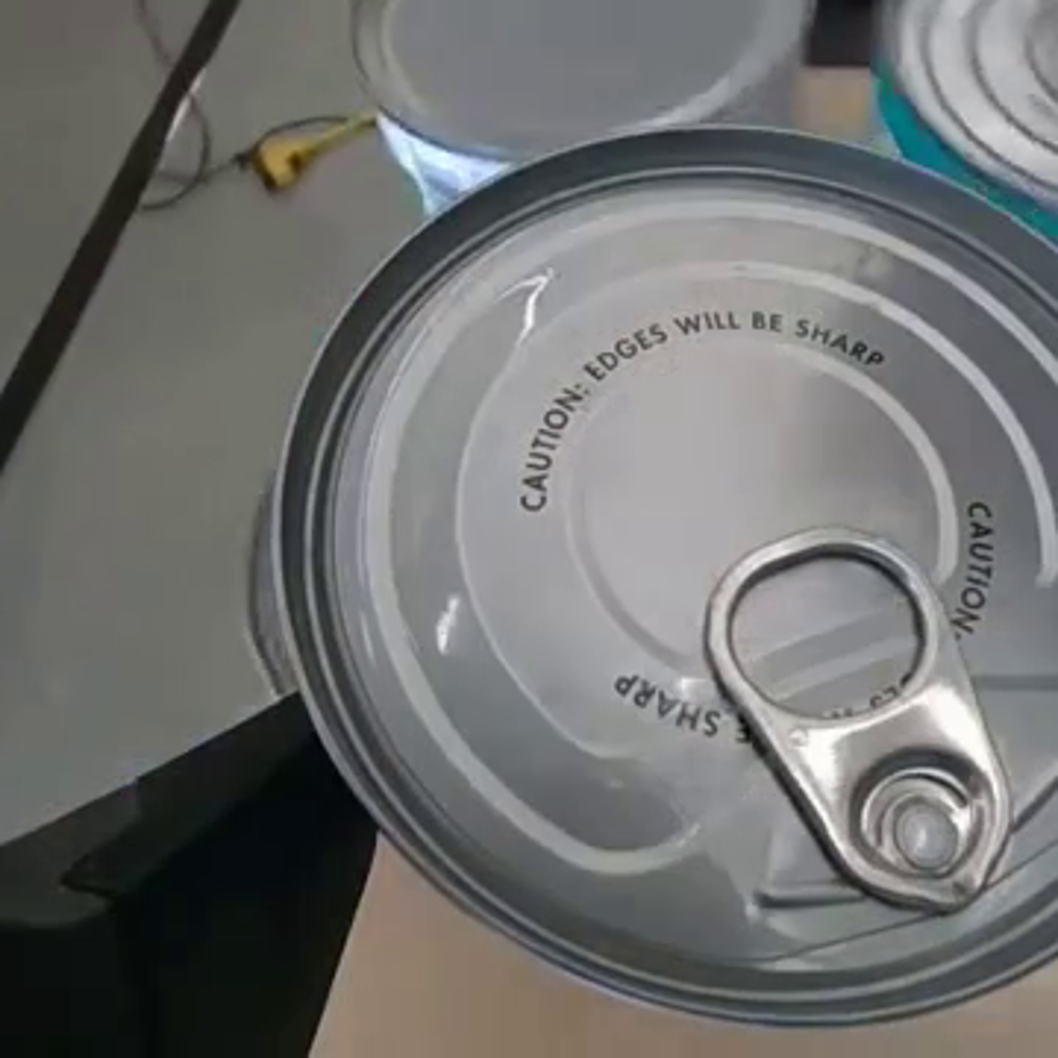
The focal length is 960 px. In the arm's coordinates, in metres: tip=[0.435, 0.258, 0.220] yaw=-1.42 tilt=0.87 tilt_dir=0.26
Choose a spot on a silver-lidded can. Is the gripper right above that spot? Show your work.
Silver-lidded can: at (768, 559)
Where the gripper would land: (731, 703)
Gap right in the image ~ 0.005 m
Gap up in the image ~ 0.000 m
Image right, in the arm's axes = (cos(yaw), sin(yaw)) = (cos(-1.42), sin(-1.42)) = (0.150, -0.989)
Image up, in the arm's axes = (-sin(yaw), cos(yaw)) = (0.989, 0.150)
Move = gap right * image right + gap up * image up = 0.005 * (0.150, -0.989) + 0.000 * (0.989, 0.150) = (0.001, -0.005) m
Goal = tip + move = (0.435, 0.258) + (0.001, -0.005) = (0.436, 0.253) m
Length of the move = sqrt(0.001**2 + (-0.005)**2) = 0.005 m
Lined up (within 0.02 m)? 0.005 < 0.02, so yes
